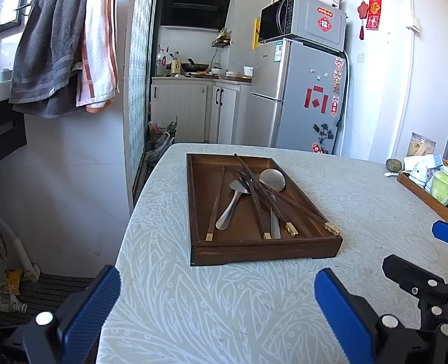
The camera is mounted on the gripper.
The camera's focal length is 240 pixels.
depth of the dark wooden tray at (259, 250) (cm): 25
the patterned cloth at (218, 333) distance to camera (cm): 17
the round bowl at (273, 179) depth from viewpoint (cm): 42
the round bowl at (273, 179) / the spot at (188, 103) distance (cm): 206
